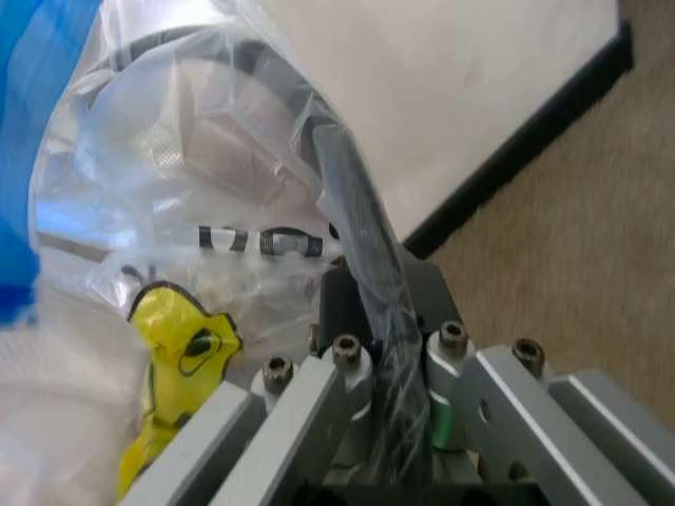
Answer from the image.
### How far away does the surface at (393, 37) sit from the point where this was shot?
Somewhere near 15 inches.

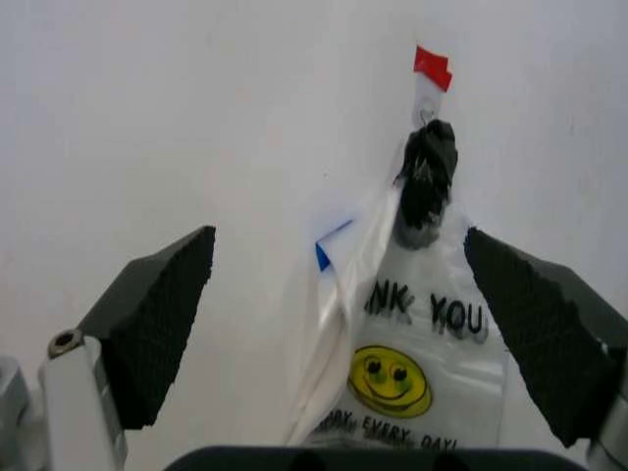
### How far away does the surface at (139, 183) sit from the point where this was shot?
Somewhere near 14 inches.

